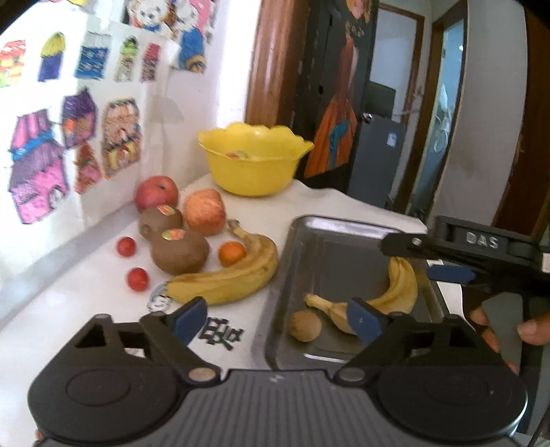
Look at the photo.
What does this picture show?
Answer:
A black gripper reaches over a white surface holding a yellow bowl, a dark tray with a curved yellow fruit in it, and several other fruit-like items.
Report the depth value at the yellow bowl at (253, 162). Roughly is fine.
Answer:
0.40 m
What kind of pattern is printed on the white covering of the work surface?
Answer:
A floral pattern
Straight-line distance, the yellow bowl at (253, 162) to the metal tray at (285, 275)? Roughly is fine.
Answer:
0.21 m
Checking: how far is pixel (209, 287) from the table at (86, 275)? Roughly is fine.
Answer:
0.16 m
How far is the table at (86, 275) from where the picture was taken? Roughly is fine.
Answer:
0.23 m
